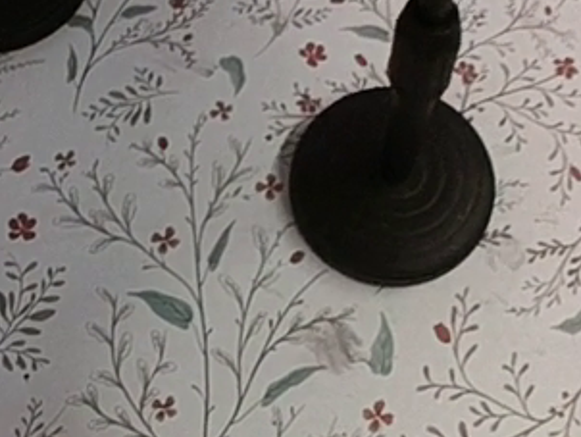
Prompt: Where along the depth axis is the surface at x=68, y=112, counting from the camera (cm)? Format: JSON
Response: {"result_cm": 36.3}

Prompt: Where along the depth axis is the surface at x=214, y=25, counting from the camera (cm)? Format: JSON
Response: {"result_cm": 39.3}

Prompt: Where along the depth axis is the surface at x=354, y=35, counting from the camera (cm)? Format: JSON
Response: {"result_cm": 39.7}

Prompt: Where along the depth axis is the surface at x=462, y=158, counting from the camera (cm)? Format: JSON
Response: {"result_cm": 34.4}

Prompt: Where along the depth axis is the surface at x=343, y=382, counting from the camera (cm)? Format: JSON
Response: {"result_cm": 31.5}

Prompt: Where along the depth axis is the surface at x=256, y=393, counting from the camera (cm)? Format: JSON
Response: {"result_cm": 31.0}

